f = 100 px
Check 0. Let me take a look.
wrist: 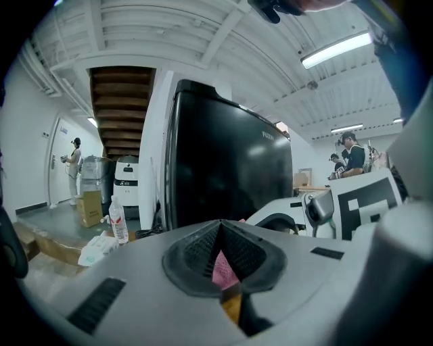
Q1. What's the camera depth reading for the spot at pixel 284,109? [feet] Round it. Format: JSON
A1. {"value_ft": 8}

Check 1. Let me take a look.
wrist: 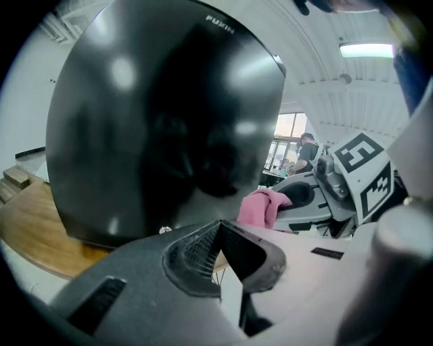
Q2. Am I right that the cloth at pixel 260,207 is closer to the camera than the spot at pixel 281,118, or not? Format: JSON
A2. {"value": true}

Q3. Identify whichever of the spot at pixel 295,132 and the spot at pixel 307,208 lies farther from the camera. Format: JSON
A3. {"value": "spot at pixel 295,132"}

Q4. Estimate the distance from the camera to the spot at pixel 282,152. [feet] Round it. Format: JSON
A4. {"value_ft": 19}

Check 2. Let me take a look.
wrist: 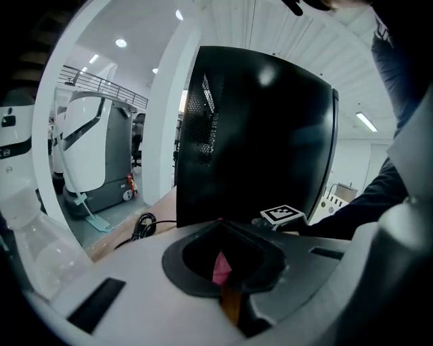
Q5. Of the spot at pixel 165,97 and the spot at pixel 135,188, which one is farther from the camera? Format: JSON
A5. {"value": "spot at pixel 135,188"}

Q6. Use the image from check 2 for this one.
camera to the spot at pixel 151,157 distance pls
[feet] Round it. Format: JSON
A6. {"value_ft": 3}

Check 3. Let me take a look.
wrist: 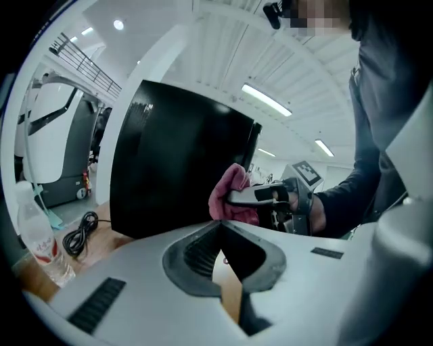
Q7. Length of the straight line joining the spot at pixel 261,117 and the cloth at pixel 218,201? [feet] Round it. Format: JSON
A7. {"value_ft": 11}

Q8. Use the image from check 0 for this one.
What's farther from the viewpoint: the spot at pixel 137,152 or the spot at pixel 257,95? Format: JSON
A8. {"value": "spot at pixel 137,152"}

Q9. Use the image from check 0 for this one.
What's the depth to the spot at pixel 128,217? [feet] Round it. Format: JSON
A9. {"value_ft": 4}

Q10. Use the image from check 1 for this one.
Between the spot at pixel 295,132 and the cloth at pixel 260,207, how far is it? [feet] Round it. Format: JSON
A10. {"value_ft": 23}

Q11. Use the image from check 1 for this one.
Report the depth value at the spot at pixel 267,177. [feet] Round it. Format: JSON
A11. {"value_ft": 4}

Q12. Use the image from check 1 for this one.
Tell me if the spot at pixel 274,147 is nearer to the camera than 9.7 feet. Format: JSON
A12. {"value": false}

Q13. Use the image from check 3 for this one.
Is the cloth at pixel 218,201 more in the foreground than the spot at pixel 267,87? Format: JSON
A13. {"value": true}

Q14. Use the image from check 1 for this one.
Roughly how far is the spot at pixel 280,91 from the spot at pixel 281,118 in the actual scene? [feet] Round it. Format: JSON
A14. {"value_ft": 25}

